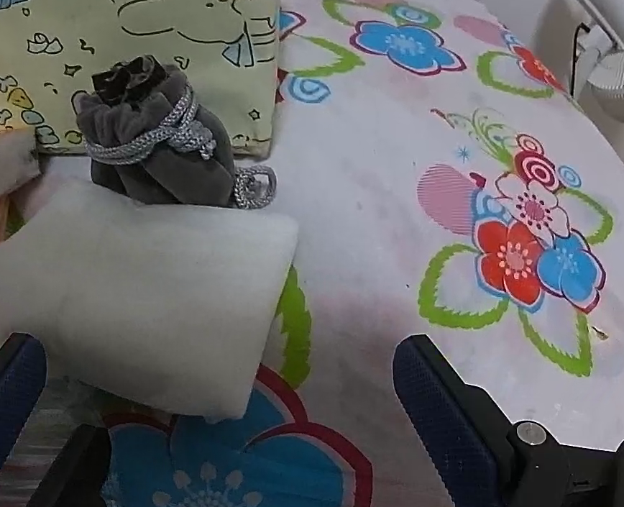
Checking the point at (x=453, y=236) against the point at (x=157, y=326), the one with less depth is the point at (x=157, y=326).
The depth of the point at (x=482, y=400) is 9 centimetres.
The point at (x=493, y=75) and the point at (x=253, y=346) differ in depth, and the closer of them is the point at (x=253, y=346).
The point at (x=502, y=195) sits 19 centimetres from the camera.
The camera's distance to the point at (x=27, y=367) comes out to 9 centimetres.
